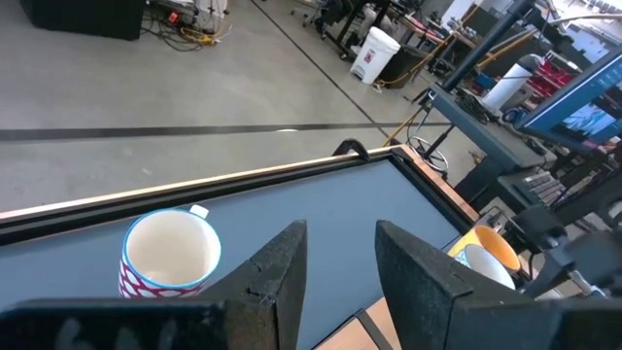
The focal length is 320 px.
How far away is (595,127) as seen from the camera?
1051 mm

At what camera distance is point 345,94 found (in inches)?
123.59

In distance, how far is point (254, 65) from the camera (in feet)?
8.805

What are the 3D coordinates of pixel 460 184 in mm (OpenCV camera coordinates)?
(533, 23, 1142)

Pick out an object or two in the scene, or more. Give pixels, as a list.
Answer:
- orange mug [486,247]

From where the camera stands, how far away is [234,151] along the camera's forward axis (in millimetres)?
1800

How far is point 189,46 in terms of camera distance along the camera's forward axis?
2.416 metres

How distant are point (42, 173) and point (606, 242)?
1614mm

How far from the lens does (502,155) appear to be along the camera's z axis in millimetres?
1010

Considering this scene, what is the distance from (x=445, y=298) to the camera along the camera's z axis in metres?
0.061

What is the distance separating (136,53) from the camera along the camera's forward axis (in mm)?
2036

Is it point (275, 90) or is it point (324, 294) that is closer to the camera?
point (324, 294)

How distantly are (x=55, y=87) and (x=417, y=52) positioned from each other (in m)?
3.362

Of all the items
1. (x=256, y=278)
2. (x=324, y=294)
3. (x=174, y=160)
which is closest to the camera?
(x=256, y=278)

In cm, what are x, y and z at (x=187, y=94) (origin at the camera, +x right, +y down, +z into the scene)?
(-79.7, -52.2, 197.2)

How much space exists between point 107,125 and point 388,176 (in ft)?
4.645

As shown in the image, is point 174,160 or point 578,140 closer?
point 578,140

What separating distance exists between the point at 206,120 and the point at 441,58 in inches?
142.50
